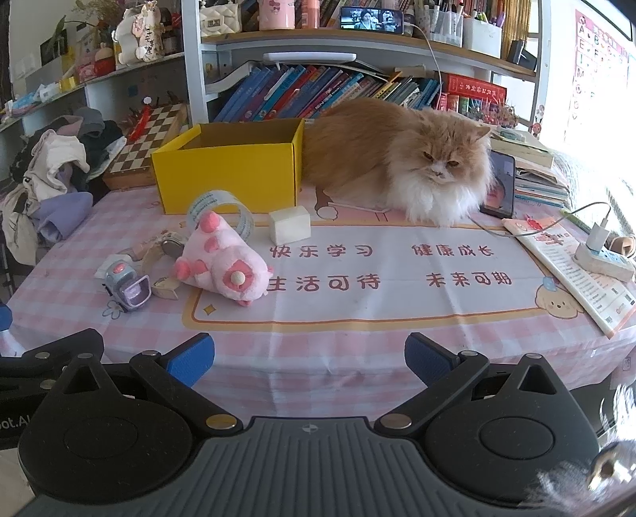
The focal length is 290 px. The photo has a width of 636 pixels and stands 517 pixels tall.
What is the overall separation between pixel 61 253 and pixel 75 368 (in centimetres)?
52.1

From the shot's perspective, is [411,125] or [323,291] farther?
[411,125]

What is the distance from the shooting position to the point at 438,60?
713 millimetres

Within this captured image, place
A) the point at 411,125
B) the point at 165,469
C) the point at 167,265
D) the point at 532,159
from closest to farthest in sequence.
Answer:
the point at 165,469 < the point at 167,265 < the point at 411,125 < the point at 532,159

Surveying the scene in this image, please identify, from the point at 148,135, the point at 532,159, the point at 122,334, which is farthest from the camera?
the point at 148,135

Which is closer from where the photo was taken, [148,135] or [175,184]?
[175,184]

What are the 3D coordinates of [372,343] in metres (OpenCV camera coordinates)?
(0.064, 0.078, 0.281)

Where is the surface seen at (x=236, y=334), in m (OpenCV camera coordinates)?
(-0.072, 0.071, 0.291)

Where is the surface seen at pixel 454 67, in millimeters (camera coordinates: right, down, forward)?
(499, -664, 748)

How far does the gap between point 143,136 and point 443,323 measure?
76.9cm

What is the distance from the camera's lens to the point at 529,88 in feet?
1.937

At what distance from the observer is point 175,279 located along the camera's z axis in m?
0.332

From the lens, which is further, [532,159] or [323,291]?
[532,159]

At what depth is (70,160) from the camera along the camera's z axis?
471mm

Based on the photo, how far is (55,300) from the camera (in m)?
0.316

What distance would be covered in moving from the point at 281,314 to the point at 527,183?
0.624m

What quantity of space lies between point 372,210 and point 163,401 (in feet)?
1.530

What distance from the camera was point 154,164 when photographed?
42.8cm

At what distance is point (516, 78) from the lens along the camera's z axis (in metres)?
0.624

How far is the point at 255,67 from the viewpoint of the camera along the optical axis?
66.4 centimetres

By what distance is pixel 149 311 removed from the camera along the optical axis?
1.023 ft

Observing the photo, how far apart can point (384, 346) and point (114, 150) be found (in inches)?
30.12

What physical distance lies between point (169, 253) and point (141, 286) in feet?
0.276
